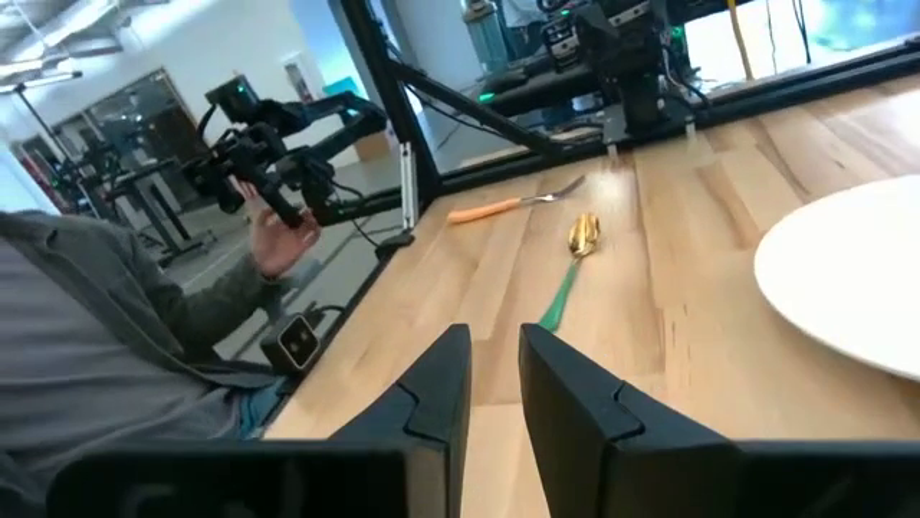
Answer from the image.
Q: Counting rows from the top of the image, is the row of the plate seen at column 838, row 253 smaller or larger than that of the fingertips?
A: smaller
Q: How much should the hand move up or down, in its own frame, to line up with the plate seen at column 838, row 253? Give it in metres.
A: 0.058 meters down
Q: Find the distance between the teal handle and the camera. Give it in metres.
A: ~0.408 meters
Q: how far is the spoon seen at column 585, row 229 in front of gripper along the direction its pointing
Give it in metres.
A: ~0.376 meters
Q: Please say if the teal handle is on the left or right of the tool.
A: right
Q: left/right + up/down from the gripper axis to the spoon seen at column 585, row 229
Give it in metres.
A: 0.123 meters right / 0.086 meters down
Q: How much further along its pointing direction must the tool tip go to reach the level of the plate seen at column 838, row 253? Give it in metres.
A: ~0.224 meters
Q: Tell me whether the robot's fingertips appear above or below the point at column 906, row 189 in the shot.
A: below
